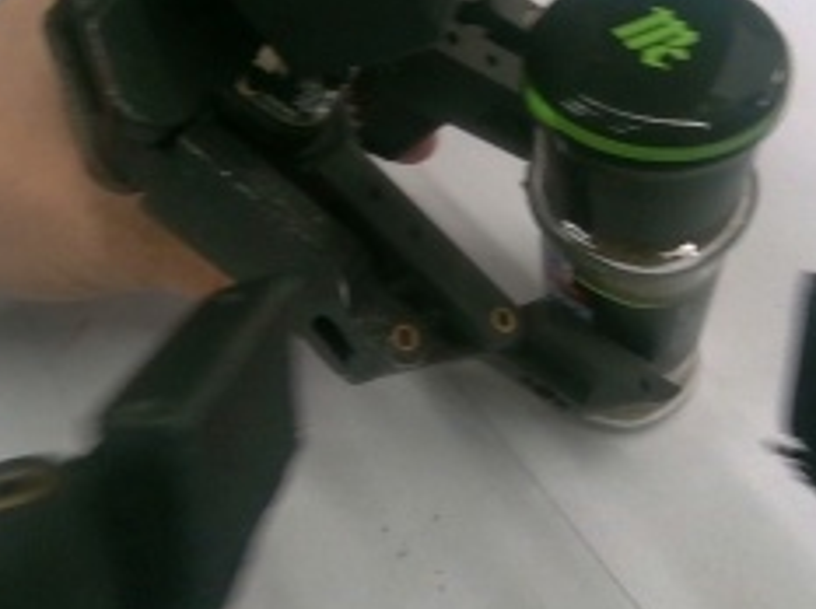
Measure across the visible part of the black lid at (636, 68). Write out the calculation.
True size ≈ 3.8 cm
Edge pixels: (527, 68), (786, 68)
Size in the image = 786 − 527 = 259 px
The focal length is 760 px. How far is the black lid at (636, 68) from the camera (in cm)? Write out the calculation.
Distance from the camera = focal length × true size ÷ size in the image = 760 × 3.8 ÷ 259 = 11.2 cm
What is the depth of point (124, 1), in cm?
11.1
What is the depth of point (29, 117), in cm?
15.0
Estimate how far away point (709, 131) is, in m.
0.106
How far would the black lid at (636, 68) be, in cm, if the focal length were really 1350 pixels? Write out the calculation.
Distance from the camera = focal length × true size ÷ size in the image = 1350 × 3.8 ÷ 259 = 19.8 cm
